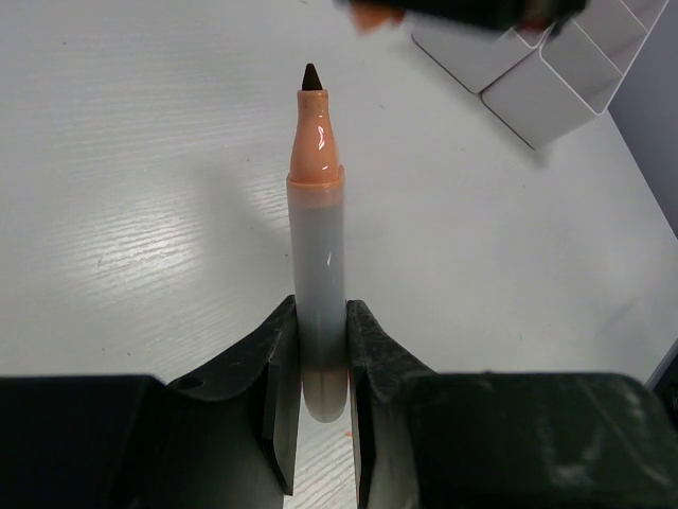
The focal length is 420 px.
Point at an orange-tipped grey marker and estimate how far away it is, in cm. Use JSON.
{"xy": [316, 172], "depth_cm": 9.8}
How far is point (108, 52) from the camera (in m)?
0.24
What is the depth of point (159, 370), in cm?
20.4
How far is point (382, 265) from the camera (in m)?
0.29
